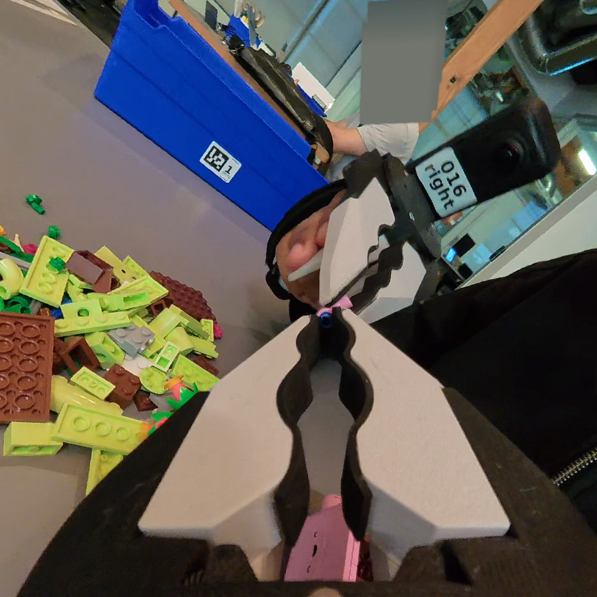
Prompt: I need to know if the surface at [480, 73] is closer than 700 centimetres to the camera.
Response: Yes.

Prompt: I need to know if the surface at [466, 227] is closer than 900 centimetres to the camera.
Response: Yes.

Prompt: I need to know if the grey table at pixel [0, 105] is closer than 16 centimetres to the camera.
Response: No.

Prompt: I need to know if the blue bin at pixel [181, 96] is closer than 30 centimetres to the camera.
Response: No.

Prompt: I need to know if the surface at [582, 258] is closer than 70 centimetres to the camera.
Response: Yes.

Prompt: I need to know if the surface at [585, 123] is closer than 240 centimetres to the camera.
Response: No.

